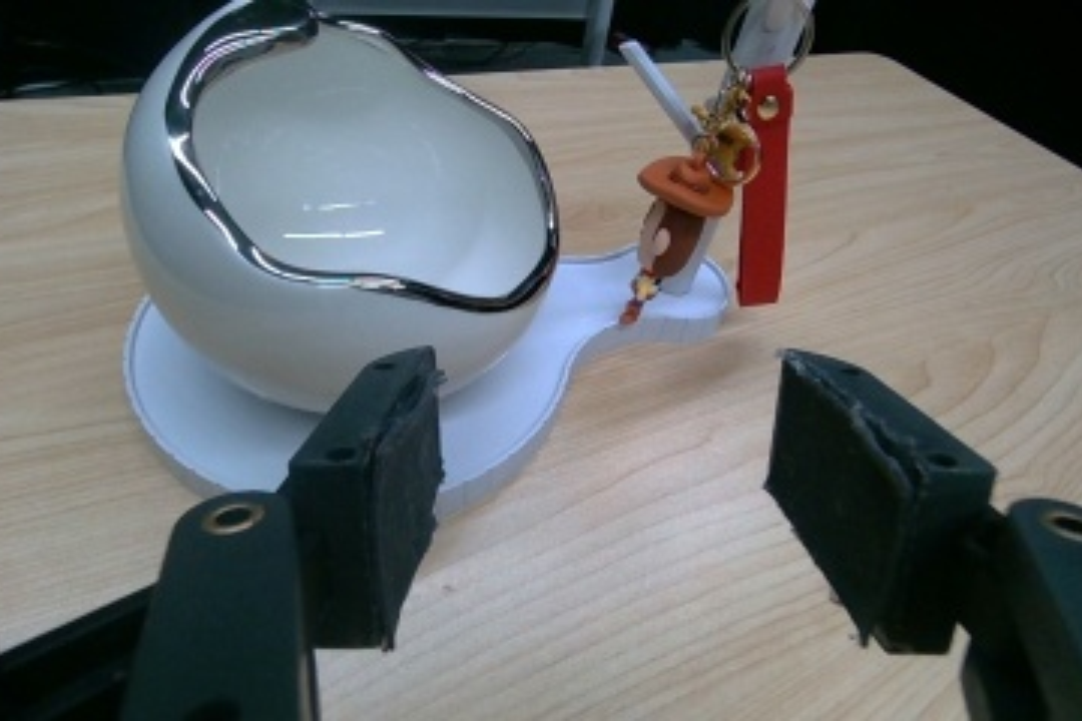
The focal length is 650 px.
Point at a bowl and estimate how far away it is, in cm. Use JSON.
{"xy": [344, 205], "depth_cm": 25.4}
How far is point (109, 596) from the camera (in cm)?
19.1
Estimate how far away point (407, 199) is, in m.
0.262
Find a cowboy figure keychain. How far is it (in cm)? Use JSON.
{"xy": [692, 181], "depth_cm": 24.0}
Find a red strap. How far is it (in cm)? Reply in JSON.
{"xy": [761, 232], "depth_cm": 27.0}
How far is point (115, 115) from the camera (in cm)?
36.4
